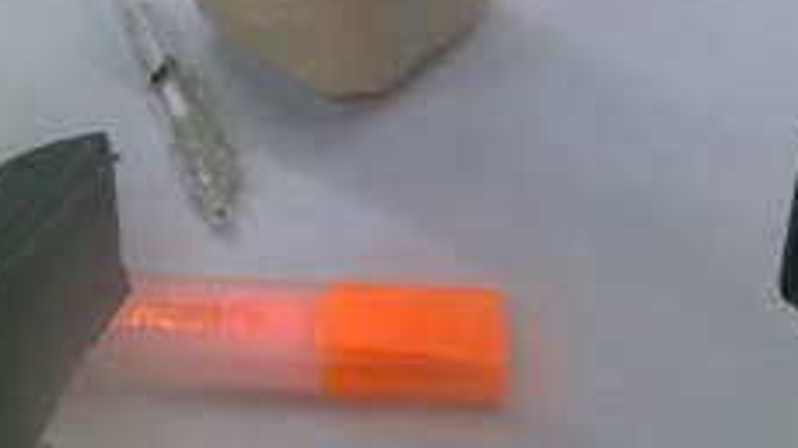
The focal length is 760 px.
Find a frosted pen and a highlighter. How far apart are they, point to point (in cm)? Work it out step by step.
Frosted pen: at (201, 148), depth ≈ 21.0 cm
Highlighter: at (327, 341), depth ≈ 16.1 cm
Difference in the image plane ≈ 5.4 cm
Depth difference = 21.0 − 16.1 = 4.9 cm
Distance = √(difference in the image plane² + depth difference²) = √(5.4² + 4.9²) = 7.3 cm
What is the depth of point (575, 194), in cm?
20.3
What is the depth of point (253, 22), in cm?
22.6
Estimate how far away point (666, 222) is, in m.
0.196
